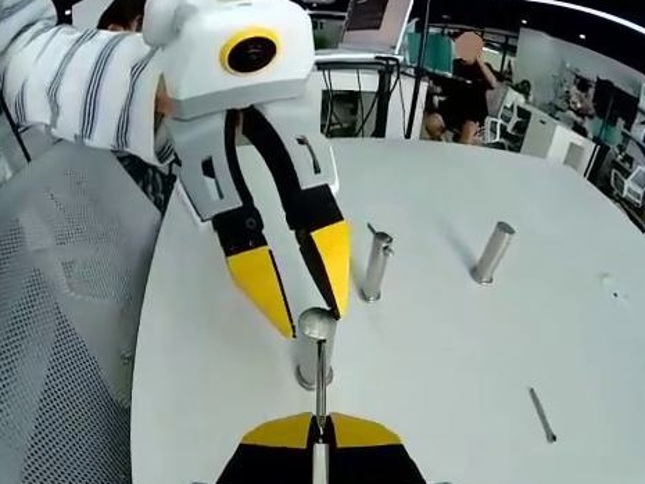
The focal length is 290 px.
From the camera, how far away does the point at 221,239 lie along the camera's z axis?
0.435ft

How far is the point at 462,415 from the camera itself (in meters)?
0.161

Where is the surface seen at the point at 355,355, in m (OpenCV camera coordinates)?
(0.025, 0.081, 0.199)

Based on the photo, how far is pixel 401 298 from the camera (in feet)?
0.800

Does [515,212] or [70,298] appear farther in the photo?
[515,212]

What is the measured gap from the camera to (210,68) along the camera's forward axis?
0.108 m

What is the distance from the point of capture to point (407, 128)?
6.383 ft

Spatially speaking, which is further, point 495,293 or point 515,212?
point 515,212

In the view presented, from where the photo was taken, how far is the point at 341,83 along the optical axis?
1.805 meters

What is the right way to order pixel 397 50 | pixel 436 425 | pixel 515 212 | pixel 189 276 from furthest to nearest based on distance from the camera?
1. pixel 397 50
2. pixel 515 212
3. pixel 189 276
4. pixel 436 425

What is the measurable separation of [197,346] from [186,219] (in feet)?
0.594

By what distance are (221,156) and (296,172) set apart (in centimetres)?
4.0

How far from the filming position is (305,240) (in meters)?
0.147

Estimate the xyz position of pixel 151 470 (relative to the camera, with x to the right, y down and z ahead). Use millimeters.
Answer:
(-106, 139, 117)

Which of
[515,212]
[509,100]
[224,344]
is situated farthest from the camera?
[509,100]

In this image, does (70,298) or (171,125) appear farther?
(70,298)

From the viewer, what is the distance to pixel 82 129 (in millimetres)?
175

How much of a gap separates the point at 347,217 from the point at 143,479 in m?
0.317

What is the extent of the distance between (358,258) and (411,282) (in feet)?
0.182

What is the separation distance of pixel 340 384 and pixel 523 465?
156 millimetres

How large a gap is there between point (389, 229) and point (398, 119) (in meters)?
1.911

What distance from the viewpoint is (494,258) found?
246mm

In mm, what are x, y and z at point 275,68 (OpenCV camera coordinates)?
(-21, -86, 124)
